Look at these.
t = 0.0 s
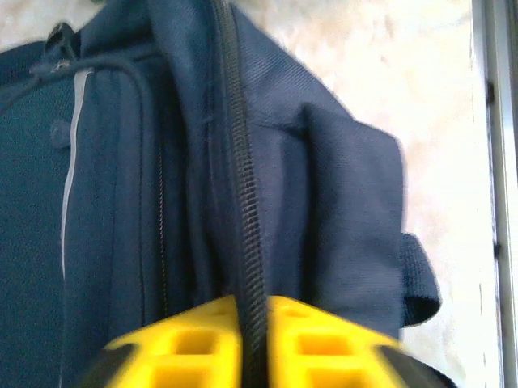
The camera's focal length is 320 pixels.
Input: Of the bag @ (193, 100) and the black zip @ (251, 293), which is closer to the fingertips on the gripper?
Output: The black zip
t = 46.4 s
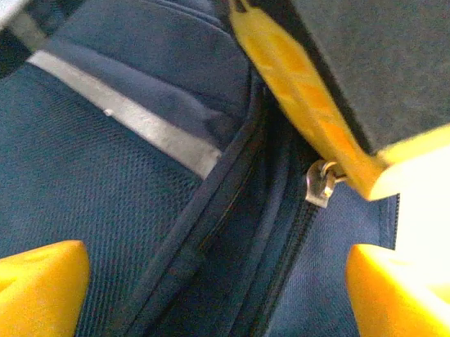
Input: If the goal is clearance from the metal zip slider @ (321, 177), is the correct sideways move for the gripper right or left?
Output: Left
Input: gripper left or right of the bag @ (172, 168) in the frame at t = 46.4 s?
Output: Right
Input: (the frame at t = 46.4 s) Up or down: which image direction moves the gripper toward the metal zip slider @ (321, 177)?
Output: Up
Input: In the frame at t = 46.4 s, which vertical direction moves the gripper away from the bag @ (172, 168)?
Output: Down
